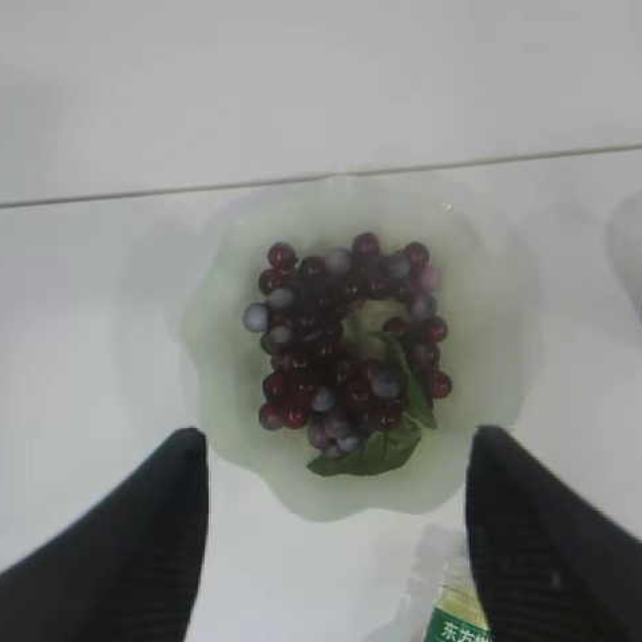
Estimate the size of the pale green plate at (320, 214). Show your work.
Real size ≈ 22.4 cm
Opposite edges: (341, 177), (368, 507)
Apparent size = √((368 - 341)² + (507 - 177)²) = 331 px
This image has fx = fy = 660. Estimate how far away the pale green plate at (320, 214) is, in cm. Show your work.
Distance = focal length × real size / apparent size = 660 × 22.4 / 331 = 44.7 cm
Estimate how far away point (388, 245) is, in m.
0.46
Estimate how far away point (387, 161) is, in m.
0.51
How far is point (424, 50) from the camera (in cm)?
54.3
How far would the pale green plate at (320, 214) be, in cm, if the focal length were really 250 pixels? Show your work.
Distance = focal length × real size / apparent size = 250 × 22.4 / 331 = 16.9 cm
